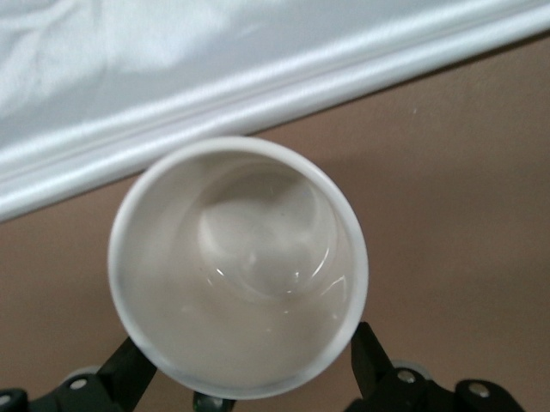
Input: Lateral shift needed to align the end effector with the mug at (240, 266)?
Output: Measured sideways from the fingers, the position of the mug at (240, 266) is 1.0 centimeters to the left.
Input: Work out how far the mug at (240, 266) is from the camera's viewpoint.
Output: Looking through the camera, the mug at (240, 266) is about 18.8 centimeters away.
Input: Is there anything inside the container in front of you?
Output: No, it looks empty.
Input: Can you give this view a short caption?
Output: White cup between black gripper fingers
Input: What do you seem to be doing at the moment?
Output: I seem to be gripping or about to grip a white cup.
